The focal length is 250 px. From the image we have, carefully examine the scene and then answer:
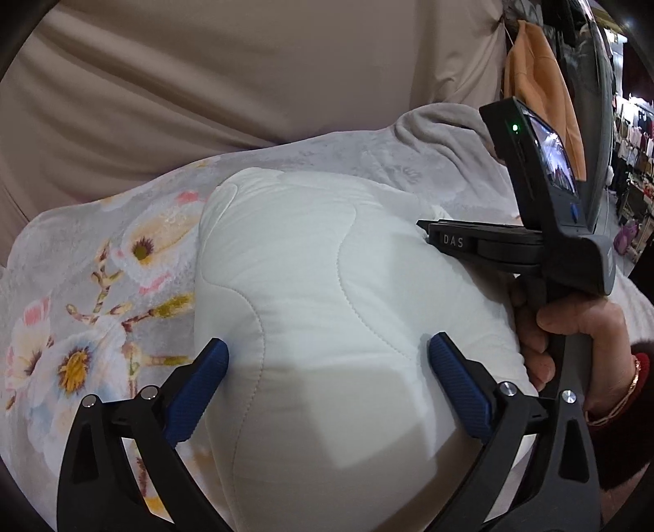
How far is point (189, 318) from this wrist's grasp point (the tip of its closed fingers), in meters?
0.166

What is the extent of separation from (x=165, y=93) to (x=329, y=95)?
1.022 ft

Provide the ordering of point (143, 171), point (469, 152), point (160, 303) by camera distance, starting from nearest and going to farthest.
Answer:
point (160, 303), point (143, 171), point (469, 152)

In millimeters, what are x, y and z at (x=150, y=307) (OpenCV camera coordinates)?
(-197, 43, 230)

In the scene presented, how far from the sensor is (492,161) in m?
0.421

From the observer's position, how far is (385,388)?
0.092 meters

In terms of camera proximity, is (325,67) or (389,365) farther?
(325,67)

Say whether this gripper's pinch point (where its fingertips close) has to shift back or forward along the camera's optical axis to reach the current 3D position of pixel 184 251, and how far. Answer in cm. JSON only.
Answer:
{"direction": "forward", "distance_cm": 14.6}

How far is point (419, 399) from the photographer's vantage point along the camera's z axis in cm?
8.9

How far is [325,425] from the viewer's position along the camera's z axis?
83mm

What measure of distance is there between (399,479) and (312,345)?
0.070 m

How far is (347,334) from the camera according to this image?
0.105m

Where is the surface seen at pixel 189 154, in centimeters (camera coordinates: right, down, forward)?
(-25.3, -21.1, 38.2)

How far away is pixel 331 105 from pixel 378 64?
0.149 m

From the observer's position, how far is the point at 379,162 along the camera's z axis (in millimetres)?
398

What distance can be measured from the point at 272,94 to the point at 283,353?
451mm

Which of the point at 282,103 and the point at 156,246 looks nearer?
the point at 156,246

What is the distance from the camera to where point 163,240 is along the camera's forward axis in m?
0.282

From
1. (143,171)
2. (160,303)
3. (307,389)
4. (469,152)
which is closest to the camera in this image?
(307,389)

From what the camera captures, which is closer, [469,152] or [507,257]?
[507,257]

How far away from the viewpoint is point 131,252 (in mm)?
270

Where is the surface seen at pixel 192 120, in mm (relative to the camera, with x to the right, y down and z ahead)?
(-233, -258, 337)

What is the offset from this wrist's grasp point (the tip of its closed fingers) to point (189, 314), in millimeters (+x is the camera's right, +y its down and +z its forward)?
(-140, 12, 96)

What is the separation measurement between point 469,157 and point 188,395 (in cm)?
55.4

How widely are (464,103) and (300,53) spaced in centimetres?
40.1

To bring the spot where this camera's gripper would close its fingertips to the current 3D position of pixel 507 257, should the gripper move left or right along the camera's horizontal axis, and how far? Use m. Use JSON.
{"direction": "right", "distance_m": 0.082}

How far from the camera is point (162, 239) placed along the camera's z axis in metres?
0.283
